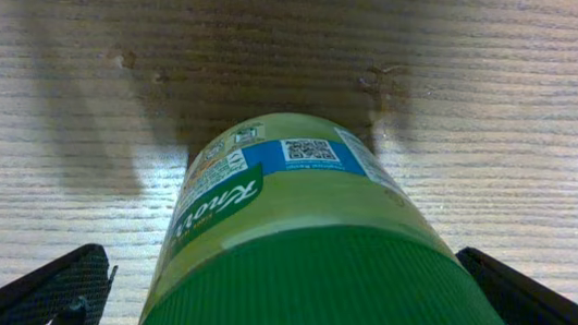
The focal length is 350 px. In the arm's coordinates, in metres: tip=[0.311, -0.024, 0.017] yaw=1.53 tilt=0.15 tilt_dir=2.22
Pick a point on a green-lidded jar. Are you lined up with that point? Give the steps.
Green-lidded jar: at (304, 253)
Where the gripper would land: (266, 205)
Offset right in the image ≈ 0.001 m
Offset up in the image ≈ 0.029 m (as if seen from straight overhead; perspective puts the point's pixel below the landing spot)
Image right, in the arm's axes = (cos(yaw), sin(yaw)) = (cos(1.53), sin(1.53)) = (0.041, 0.999)
Image up, in the arm's axes = (-sin(yaw), cos(yaw)) = (-0.999, 0.041)
Move = offset right × image right + offset up × image up = 0.001 × (0.041, 0.999) + 0.029 × (-0.999, 0.041) = (-0.029, 0.002) m
New position = tip + move = (0.311, -0.024) + (-0.029, 0.002) = (0.282, -0.022) m
Length of the move = √((-0.029)² + 0.002²) = 0.029 m
Lined up (within 0.02 m)? 0.029 ≥ 0.02, so no
